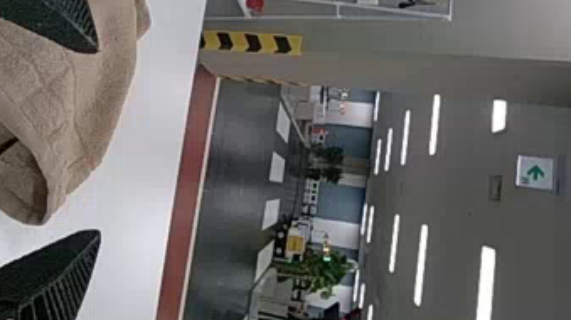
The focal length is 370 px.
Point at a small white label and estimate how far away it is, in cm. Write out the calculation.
Position in the image: (536, 167)
Edges: (534, 187), (536, 157)
Span in the image = √((536 - 534)² + (187 - 157)²) = 30 px
True span ≈ 22.4 cm
Distance from the camera = focal length × true span / span in the image = 370 × 22.4 / 30 = 276.3 cm
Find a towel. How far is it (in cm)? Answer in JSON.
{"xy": [32, 95], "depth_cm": 25.5}
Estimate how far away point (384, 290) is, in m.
8.51
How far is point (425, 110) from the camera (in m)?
7.21
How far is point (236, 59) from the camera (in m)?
2.62
